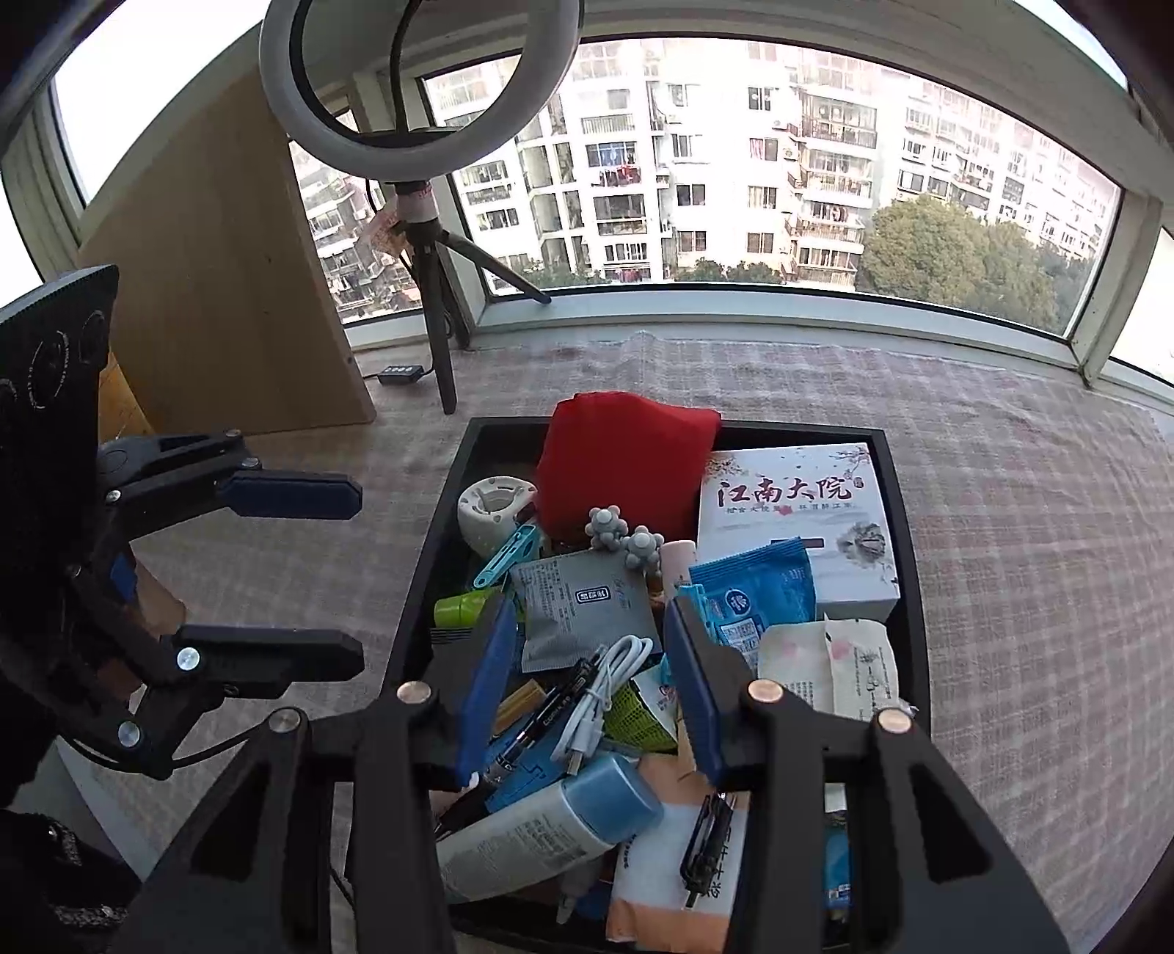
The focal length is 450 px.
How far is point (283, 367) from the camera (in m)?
0.40
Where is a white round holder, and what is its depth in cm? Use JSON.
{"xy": [492, 514], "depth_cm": 28.0}
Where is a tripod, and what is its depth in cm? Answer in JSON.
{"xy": [434, 243], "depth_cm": 33.6}
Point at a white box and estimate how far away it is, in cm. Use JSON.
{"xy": [800, 514], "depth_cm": 25.0}
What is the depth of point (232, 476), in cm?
12.7
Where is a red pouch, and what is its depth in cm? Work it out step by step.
Position in the image: (617, 463)
Endpoints: (539, 456), (700, 488)
Size in the image = √((700 - 539)² + (488 - 456)²) = 164 px
Actual size ≈ 10.5 cm
Distance = focal length · actual size / size in the image = 450 · 10.5 / 164 = 28.8 cm
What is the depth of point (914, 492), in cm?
30.3
